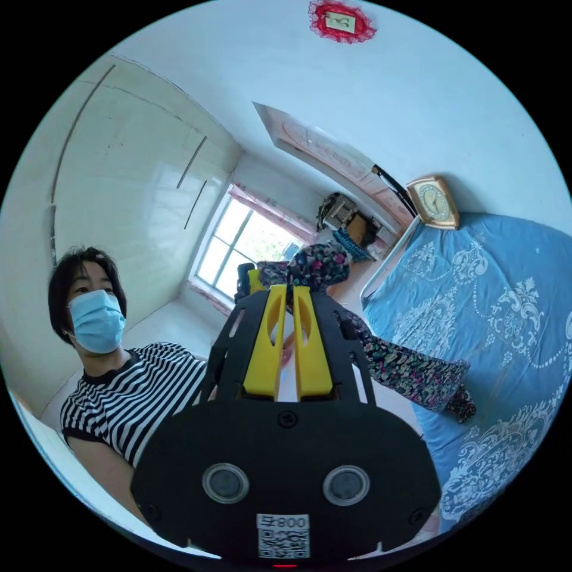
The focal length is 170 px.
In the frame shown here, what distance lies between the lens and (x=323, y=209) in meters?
1.984

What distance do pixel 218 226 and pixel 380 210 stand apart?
2.892 meters

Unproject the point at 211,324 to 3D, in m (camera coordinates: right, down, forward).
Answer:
(-1.766, 0.785, 3.643)

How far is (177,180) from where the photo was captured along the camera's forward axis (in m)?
1.549

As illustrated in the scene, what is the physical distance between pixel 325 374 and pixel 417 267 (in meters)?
1.004

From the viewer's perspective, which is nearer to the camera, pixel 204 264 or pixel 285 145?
pixel 285 145

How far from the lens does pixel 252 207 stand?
102.38 inches

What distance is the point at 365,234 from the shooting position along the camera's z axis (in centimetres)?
202.6

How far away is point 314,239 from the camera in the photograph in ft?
8.737

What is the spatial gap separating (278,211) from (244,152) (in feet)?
4.086

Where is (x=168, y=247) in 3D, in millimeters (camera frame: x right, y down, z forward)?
(-1958, -713, 2294)

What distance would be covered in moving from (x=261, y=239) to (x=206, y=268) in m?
1.462

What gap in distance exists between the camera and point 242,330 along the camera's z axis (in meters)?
0.081

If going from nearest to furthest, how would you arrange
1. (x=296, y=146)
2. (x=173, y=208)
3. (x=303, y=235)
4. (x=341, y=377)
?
(x=341, y=377) < (x=296, y=146) < (x=173, y=208) < (x=303, y=235)

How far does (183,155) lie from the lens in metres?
1.339

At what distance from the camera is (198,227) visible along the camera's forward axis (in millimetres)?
2724

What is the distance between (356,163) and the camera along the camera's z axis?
3.405ft

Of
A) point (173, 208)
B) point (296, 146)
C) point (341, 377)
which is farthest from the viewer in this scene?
point (173, 208)

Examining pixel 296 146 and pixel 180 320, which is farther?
pixel 180 320

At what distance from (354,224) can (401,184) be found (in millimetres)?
1219

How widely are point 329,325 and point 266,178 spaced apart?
3.000 meters

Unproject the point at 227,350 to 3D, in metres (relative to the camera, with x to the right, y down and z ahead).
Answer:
(-0.028, 0.028, 0.073)

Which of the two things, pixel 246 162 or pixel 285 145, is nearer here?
pixel 285 145
